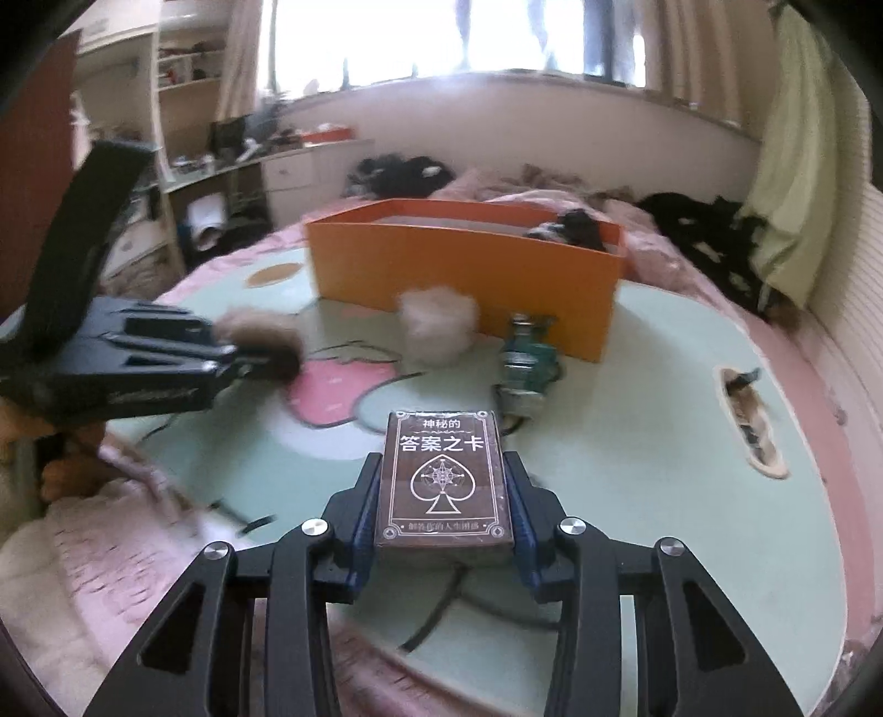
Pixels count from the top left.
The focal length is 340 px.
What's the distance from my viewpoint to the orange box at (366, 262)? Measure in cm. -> 23.2 cm
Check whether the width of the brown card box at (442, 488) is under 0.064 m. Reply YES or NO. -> YES
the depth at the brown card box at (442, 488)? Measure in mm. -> 97 mm
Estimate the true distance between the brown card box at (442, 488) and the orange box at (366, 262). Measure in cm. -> 18.6 cm
